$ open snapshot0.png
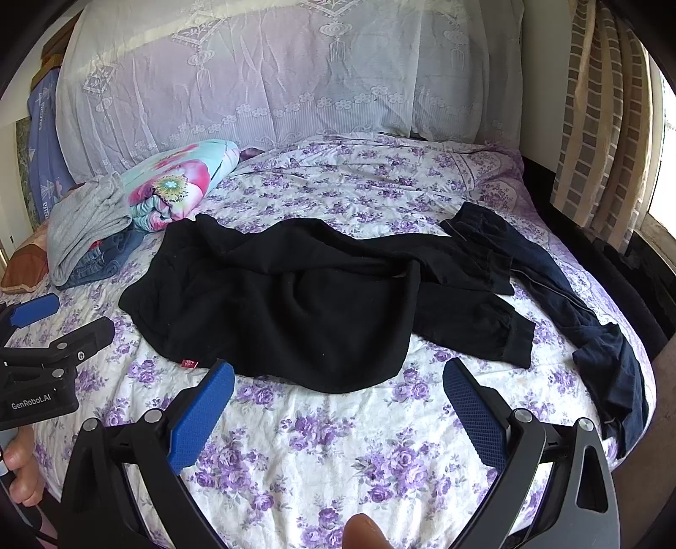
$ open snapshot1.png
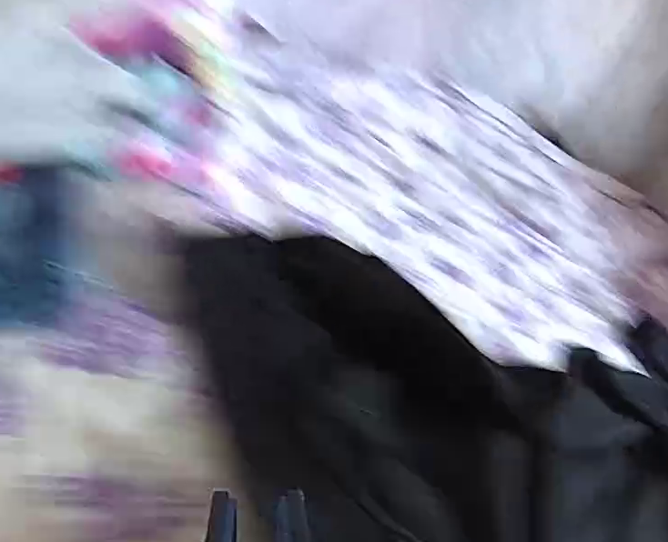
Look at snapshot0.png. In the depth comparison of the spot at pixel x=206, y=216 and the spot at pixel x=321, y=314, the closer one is the spot at pixel x=321, y=314.
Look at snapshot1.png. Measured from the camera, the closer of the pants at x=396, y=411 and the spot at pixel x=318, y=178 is the pants at x=396, y=411.
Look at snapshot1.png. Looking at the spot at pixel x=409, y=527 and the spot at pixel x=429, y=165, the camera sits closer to the spot at pixel x=409, y=527.
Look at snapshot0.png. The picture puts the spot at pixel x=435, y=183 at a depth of 0.66 meters.
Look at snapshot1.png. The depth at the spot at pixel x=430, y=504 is 0.25 meters.
